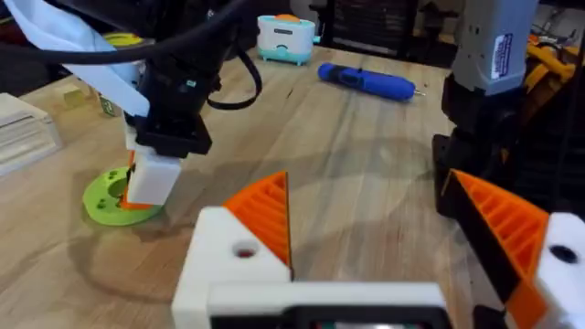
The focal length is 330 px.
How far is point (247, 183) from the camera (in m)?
0.44
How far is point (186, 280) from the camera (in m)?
0.12
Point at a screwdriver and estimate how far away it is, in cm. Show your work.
Position in the image: (388, 86)
Opposite edges: (318, 72), (423, 93)
Size in pixels = sqrt((423 - 318)^2 + (93 - 72)^2) = 107 px
Actual size ≈ 23.6 cm
Depth = focal length * actual size / size in pixels = 330 * 23.6 / 107 = 72.8 cm
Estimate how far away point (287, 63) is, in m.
0.81
